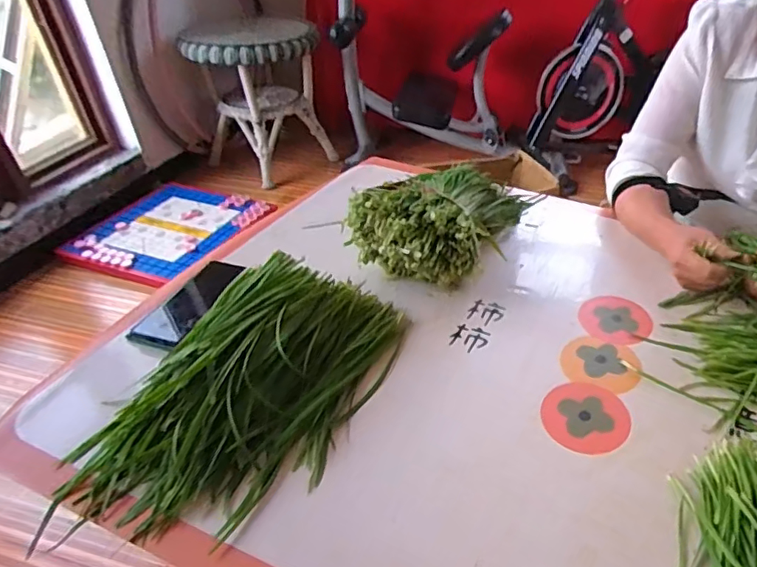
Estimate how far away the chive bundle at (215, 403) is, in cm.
58.0
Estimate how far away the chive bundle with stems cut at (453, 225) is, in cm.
83.4
